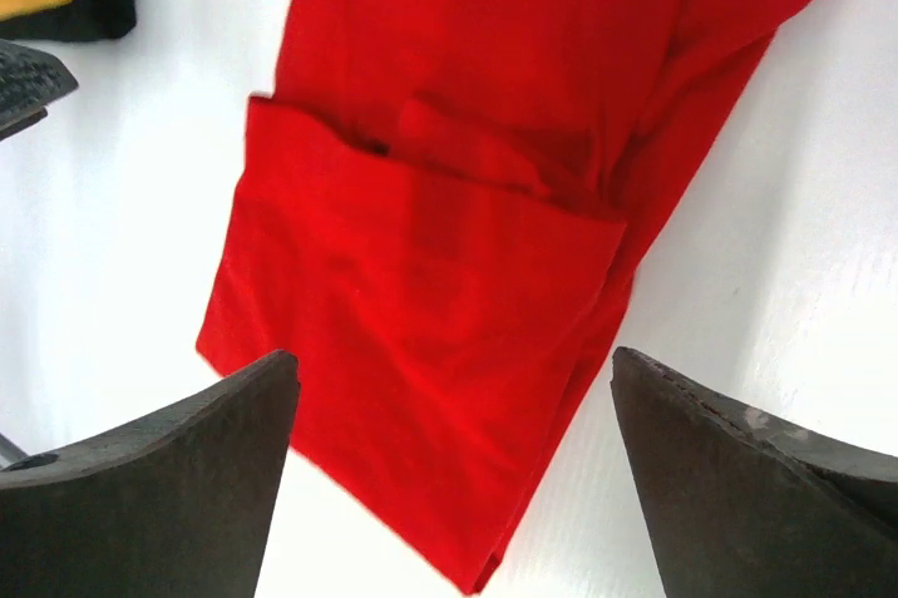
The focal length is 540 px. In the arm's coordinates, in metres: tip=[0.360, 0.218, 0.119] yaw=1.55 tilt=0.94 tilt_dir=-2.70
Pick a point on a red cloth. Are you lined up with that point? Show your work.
Red cloth: pixel (479, 137)
Spot straight below the gripper: (566, 327)
Gap right in the image ≈ -0.038 m
Gap up in the image ≈ 0.080 m
Image right, in the arm's axes = (cos(yaw), sin(yaw)) = (cos(1.55), sin(1.55)) = (0.021, 1.000)
Image up, in the arm's axes = (-sin(yaw), cos(yaw)) = (-1.000, 0.021)
Move = gap right × image right + gap up × image up = -0.038 × (0.021, 1.000) + 0.080 × (-1.000, 0.021) = (-0.081, -0.036) m
Goal = tip + move = (0.360, 0.218) + (-0.081, -0.036) = (0.279, 0.182) m
Distance to move = √((-0.081)² + (-0.036)²) = 0.089 m
Lined up (within 0.02 m)? 0.089 ≥ 0.02, so no
